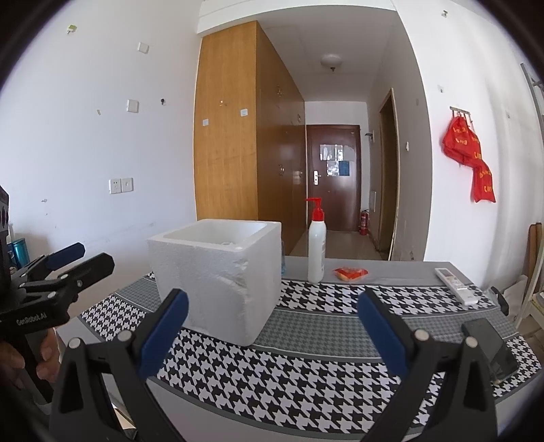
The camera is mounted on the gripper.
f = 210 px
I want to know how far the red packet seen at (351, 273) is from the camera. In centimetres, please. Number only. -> 46.9
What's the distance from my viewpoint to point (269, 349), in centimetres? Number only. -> 27.7
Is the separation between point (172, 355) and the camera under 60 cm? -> Yes
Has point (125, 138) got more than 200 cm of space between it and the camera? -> No
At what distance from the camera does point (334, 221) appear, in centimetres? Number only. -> 385.6
